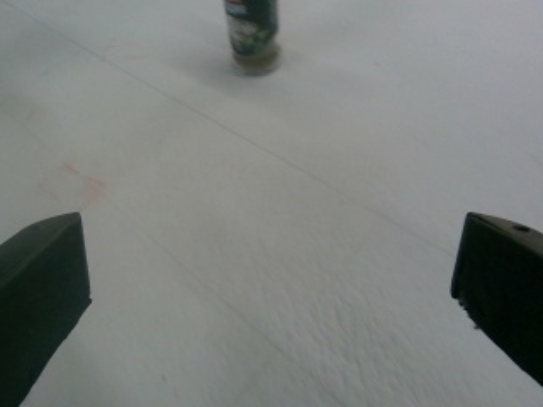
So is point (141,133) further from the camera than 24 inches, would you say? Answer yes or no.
no
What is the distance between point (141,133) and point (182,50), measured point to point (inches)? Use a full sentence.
Measured point to point, point (141,133) and point (182,50) are 4.0 inches apart.
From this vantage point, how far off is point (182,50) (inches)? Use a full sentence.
The distance between the camera and point (182,50) comes out to 12.4 inches.
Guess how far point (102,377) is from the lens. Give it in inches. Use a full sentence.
Seen from the camera, point (102,377) lies at a depth of 6.8 inches.
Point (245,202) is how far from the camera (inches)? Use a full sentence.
As far as I can tell, point (245,202) is 8.8 inches from the camera.
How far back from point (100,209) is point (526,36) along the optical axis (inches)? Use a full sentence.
The camera's distance to point (526,36) is greater than its distance to point (100,209) by 2.8 inches.
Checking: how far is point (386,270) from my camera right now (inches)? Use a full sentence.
Point (386,270) lies at roughly 7.7 inches from the camera.
